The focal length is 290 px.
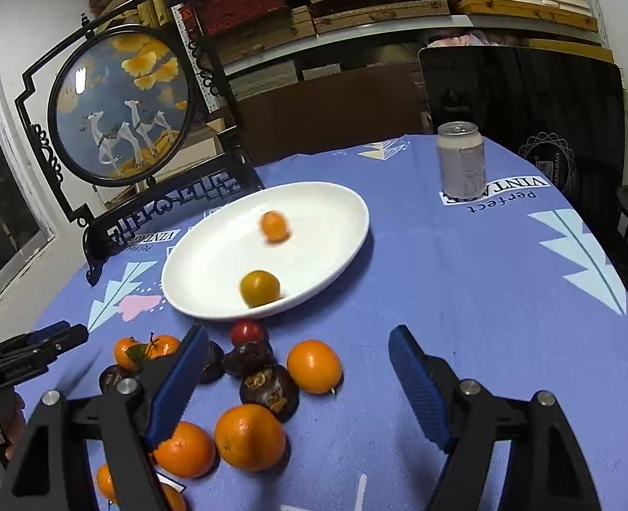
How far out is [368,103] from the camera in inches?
38.73

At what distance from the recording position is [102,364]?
0.261 m

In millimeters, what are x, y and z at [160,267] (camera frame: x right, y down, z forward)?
(-240, 19, 407)

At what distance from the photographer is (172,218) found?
556 mm

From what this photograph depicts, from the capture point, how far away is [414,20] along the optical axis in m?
0.761

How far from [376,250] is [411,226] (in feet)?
0.184

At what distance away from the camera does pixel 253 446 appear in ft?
0.453

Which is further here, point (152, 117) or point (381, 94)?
point (381, 94)

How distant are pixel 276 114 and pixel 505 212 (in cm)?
104.3

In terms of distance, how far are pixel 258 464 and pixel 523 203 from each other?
0.370 meters

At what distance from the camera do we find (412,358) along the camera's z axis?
0.091m

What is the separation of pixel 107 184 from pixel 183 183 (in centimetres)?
15.5

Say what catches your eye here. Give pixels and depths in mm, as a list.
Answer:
- white oval plate (213, 278): 335 mm
- round deer painting (119, 103): 370 mm
- red fruit (247, 332): 228 mm
- purple patterned cloth (510, 330): 178 mm
- grey drink can (461, 160): 299 mm

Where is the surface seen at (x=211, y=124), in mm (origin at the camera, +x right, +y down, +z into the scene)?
(-447, -579, 1129)

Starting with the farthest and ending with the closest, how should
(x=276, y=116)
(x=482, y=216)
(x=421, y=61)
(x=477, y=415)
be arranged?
(x=276, y=116) → (x=421, y=61) → (x=482, y=216) → (x=477, y=415)

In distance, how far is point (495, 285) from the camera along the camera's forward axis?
21.5 centimetres

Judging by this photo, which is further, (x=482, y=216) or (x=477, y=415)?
(x=482, y=216)

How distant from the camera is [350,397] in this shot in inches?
7.23
